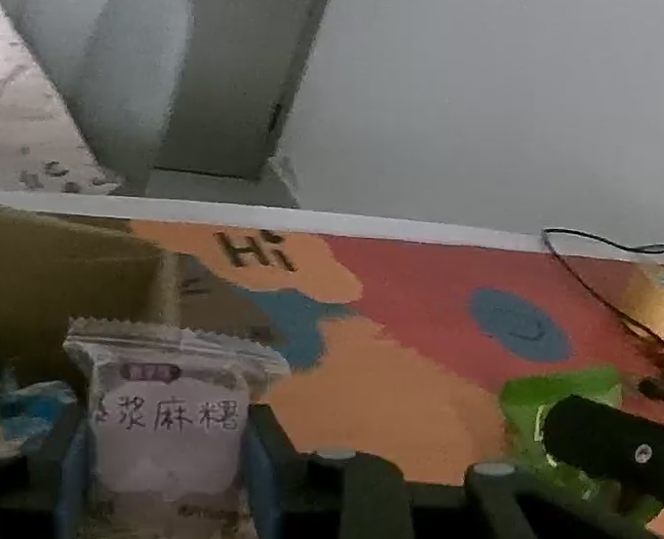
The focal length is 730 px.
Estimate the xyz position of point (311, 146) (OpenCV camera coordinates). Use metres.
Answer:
(-0.054, -0.349, 2.064)

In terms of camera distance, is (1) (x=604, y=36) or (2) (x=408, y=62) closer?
(1) (x=604, y=36)

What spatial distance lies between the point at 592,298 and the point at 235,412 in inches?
23.69

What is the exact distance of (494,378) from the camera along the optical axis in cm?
49.6

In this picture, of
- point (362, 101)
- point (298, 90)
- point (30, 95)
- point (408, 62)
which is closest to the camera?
point (30, 95)

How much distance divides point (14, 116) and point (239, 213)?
50.8 cm

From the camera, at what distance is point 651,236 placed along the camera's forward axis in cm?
111.1

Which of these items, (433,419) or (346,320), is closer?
(433,419)

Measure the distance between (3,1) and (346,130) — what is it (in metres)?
1.14

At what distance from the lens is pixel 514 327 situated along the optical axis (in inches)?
22.36

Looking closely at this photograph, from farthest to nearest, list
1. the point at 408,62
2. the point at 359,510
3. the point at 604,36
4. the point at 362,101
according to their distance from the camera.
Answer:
the point at 362,101, the point at 408,62, the point at 604,36, the point at 359,510

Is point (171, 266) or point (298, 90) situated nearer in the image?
point (171, 266)

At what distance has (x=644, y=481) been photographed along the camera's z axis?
0.16 metres

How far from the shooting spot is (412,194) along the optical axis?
5.466ft

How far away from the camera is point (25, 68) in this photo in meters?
0.89

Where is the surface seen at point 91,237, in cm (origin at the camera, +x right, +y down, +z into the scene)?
(-9.4, -1.3, 27.4)

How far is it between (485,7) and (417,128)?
0.33 meters

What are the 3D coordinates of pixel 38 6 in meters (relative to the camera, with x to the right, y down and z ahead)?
(-0.401, -0.376, 0.919)

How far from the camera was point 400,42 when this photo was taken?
1.72 meters

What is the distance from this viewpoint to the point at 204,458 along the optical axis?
0.14 m

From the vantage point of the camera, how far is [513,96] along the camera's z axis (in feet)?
4.58

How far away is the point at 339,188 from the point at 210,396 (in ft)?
5.94
